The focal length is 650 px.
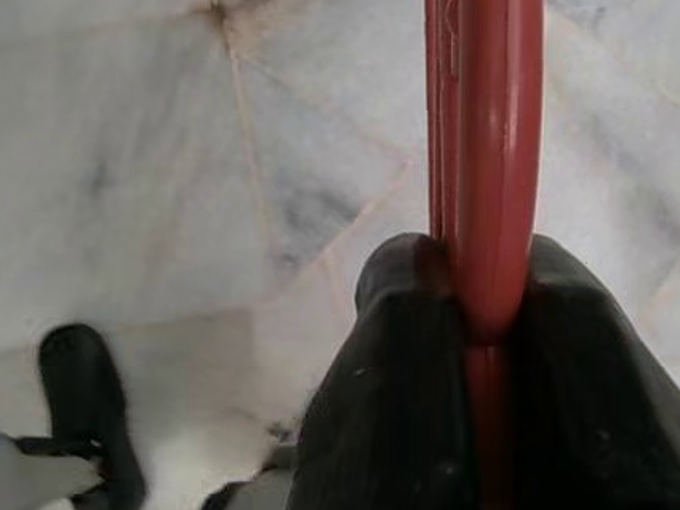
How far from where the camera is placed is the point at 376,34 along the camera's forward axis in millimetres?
670

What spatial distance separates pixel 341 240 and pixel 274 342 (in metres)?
0.121

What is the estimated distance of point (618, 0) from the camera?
67.0 centimetres

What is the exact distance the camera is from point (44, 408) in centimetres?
65.4

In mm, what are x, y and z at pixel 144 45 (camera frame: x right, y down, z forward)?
(-202, -218, 675)

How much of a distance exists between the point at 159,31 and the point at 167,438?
0.414m

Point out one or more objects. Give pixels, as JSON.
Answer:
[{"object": "red plastic hanger", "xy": [485, 64]}]

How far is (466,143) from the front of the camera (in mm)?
64

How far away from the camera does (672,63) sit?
0.664 m

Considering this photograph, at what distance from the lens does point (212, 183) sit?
25.87 inches

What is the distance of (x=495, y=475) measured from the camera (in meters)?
0.067

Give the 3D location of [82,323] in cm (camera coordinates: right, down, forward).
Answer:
(-25.2, 6.7, 65.1)

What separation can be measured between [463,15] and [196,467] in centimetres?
63.8

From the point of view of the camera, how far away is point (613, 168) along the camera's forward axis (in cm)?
65.7

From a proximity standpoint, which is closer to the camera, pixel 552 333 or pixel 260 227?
pixel 552 333

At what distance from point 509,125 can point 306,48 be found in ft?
2.114

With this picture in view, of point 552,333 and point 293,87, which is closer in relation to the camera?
point 552,333
